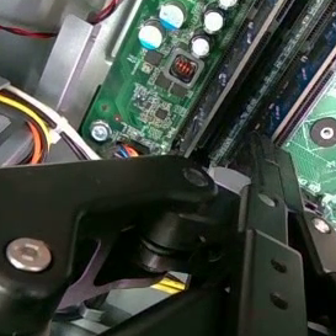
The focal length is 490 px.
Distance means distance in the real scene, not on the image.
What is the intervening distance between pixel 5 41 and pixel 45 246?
14.1cm

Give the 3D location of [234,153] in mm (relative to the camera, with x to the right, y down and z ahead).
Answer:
(26, -6, 190)

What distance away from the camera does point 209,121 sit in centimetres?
16.4

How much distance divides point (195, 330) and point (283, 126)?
0.107m

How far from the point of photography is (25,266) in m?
0.072

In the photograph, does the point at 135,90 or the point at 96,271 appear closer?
the point at 96,271

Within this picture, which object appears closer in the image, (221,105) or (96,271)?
(96,271)

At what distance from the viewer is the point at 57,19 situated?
19.1cm

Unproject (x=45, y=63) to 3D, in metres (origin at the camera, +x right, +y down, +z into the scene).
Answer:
(-0.046, -0.040, 0.197)

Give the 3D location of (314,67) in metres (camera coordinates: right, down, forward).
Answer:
(0.047, -0.032, 0.152)

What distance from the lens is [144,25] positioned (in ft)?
0.541

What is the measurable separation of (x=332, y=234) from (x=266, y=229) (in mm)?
28

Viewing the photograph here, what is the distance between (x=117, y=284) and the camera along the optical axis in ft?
0.353

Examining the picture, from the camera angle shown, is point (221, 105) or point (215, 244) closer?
point (215, 244)

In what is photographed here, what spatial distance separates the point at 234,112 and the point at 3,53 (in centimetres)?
9.3

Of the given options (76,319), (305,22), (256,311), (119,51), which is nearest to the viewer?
(256,311)

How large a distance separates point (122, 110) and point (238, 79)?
49mm

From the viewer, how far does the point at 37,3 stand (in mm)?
190

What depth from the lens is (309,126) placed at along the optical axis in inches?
7.07

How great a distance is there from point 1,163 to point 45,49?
0.181 ft

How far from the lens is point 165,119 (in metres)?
0.187

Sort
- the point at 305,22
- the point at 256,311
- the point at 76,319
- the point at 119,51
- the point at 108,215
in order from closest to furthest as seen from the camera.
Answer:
the point at 256,311 → the point at 108,215 → the point at 305,22 → the point at 119,51 → the point at 76,319

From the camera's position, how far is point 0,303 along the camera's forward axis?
0.069 meters
